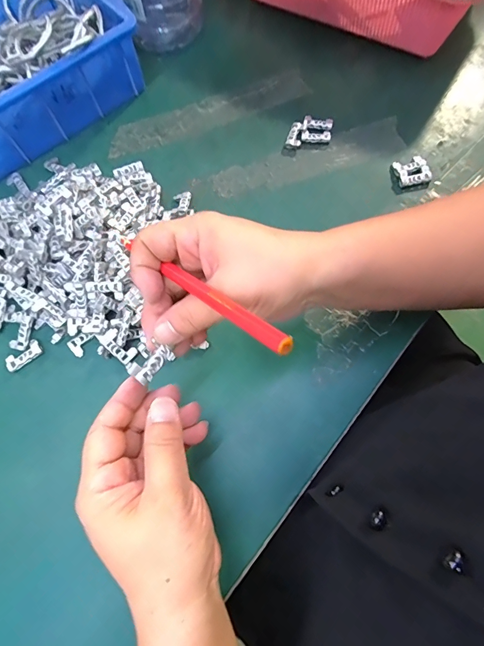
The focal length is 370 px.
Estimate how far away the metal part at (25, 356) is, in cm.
31.8
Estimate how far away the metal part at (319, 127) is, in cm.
38.7
